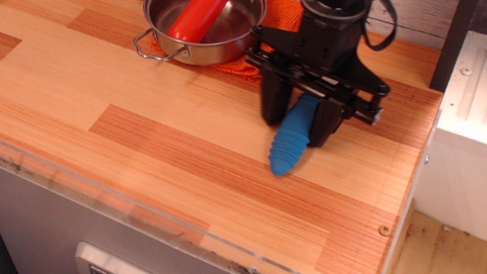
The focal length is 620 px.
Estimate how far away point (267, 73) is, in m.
0.423
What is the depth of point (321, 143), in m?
0.427
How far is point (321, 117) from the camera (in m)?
0.415
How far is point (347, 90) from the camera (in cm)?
40.3
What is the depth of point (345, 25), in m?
0.375
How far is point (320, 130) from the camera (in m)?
0.422
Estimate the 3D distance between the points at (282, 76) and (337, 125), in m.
0.051
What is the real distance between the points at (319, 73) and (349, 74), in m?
0.019
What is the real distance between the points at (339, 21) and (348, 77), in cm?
4.5
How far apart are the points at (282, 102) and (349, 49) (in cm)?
7.0
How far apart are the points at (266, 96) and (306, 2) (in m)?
0.085
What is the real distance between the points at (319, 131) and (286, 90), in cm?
4.5
